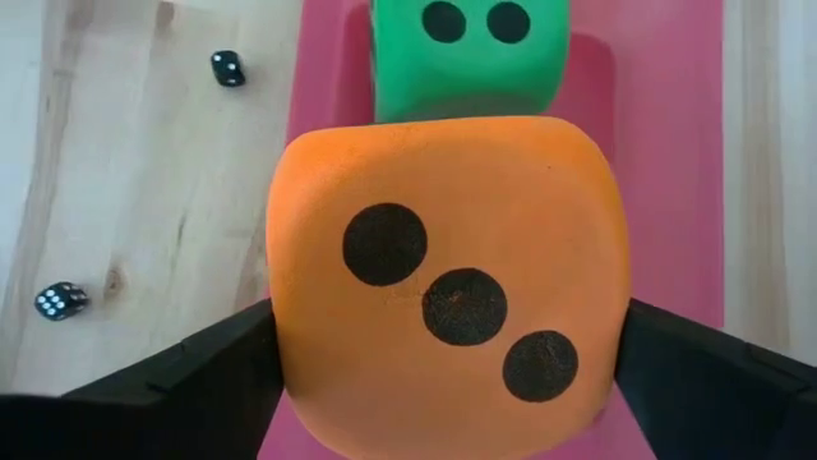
<question>in terms of distance from the camera, is the green die at (469, 59) farther or closer than the orange die at (447, 230)?</question>
<answer>Farther</answer>
<question>To end up at the orange die at (447, 230), should the pink bin at (640, 95) be nudged left or right?</question>
<answer>Left</answer>
<question>Someone wants to drag the green die at (469, 59) to the pink bin at (640, 95). Do they drag it right or left in the picture?</question>
<answer>Right</answer>
<question>If the robot picked up the pink bin at (640, 95) and set it down at the orange die at (447, 230), would the object move farther from the camera or closer to the camera?</question>
<answer>Closer</answer>
<question>Given the green die at (469, 59), is the orange die at (447, 230) down or up from it in the picture?</question>
<answer>Down</answer>
<question>The direction from the pink bin at (640, 95) to the orange die at (447, 230) in the image: down or up?</question>
<answer>Down</answer>
